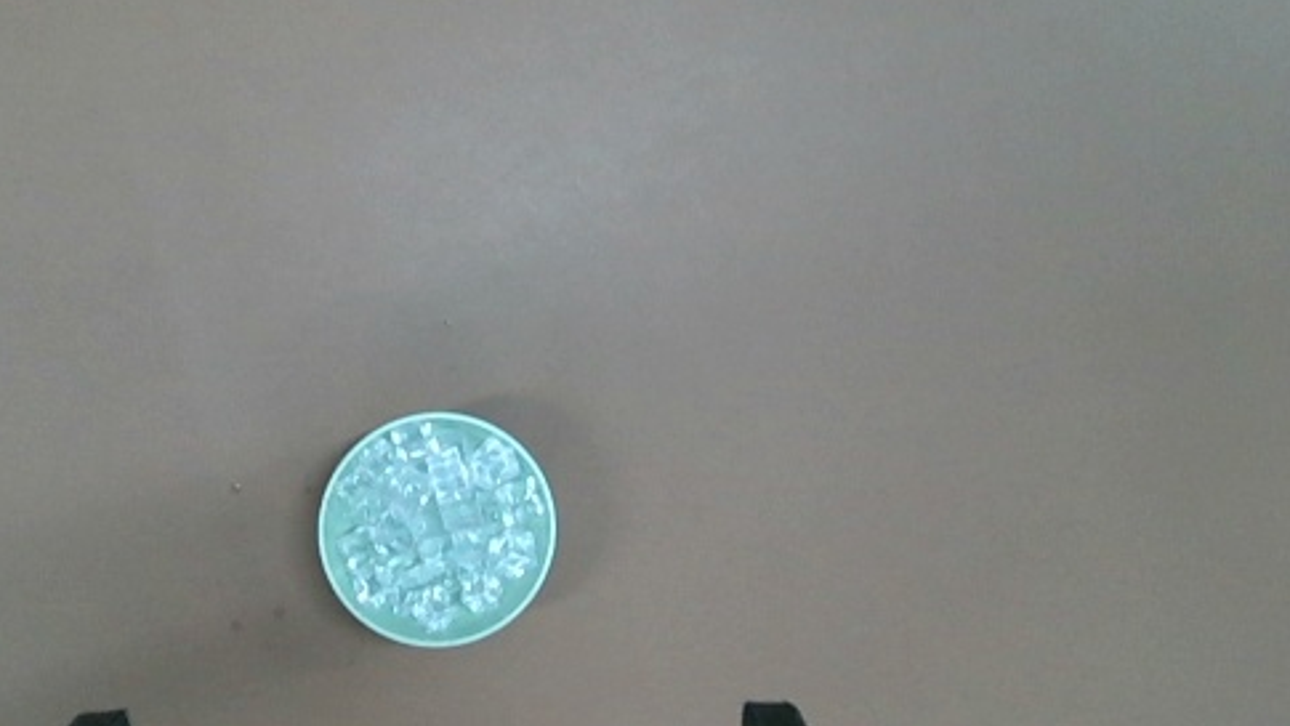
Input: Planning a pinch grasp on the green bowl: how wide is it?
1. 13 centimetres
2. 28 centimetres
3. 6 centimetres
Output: 1. 13 centimetres
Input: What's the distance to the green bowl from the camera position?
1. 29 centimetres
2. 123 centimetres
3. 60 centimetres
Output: 3. 60 centimetres
